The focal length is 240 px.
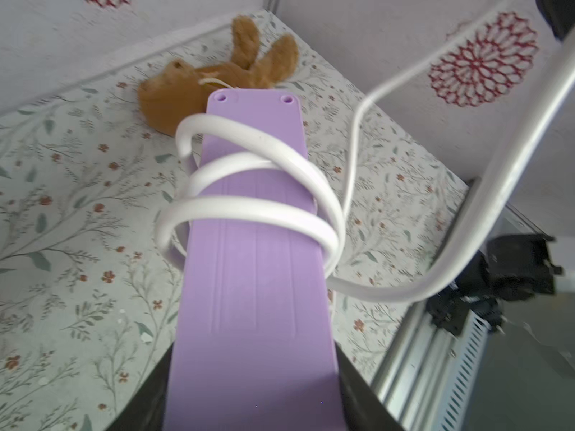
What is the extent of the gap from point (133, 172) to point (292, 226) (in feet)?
1.291

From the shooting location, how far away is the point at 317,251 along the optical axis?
0.289 feet

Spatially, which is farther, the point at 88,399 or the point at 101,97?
the point at 101,97

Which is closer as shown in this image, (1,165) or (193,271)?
(193,271)

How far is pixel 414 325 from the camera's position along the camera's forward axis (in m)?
0.445

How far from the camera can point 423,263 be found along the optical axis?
0.505 m

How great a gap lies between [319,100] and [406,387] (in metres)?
0.552

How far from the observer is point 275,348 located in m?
0.073

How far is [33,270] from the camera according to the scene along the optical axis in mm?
281

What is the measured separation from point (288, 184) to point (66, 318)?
0.360 metres

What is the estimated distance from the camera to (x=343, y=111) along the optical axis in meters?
0.601

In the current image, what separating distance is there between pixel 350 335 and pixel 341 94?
0.516 metres

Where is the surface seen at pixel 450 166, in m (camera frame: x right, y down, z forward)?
(0.439, -0.128, 0.719)

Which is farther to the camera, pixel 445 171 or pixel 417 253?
pixel 445 171

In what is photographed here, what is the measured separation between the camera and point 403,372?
40.8 centimetres

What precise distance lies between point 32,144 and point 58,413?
1.189 feet

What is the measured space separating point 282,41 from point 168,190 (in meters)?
0.345

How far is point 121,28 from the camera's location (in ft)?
1.386

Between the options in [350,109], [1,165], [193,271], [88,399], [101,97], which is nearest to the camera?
[193,271]

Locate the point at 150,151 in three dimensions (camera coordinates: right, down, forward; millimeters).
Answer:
(-243, -106, 398)

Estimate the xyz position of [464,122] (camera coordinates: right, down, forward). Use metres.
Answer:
(0.431, -0.215, 0.650)

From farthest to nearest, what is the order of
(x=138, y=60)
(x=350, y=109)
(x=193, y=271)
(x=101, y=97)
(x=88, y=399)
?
(x=350, y=109) > (x=138, y=60) > (x=101, y=97) > (x=88, y=399) > (x=193, y=271)

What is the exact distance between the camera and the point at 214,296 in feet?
0.250
